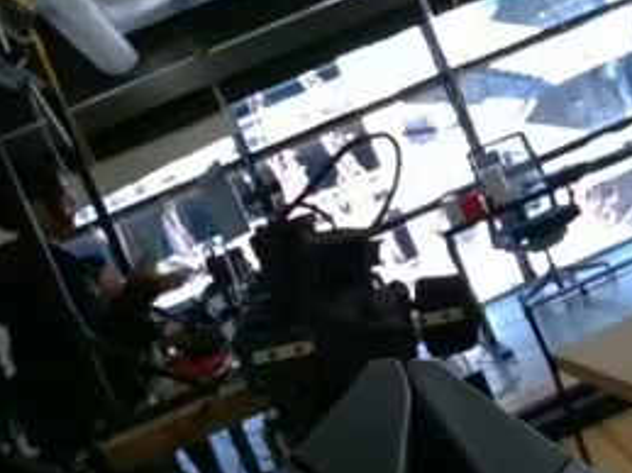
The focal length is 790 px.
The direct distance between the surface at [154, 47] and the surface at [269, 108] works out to 70 cm.
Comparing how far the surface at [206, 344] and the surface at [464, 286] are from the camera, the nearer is the surface at [464, 286].
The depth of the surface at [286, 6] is 441 cm.
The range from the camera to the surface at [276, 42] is 443 cm.
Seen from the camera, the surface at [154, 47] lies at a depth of 443 cm.
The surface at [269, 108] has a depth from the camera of 446 cm.
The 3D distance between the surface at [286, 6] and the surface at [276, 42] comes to 20 cm.
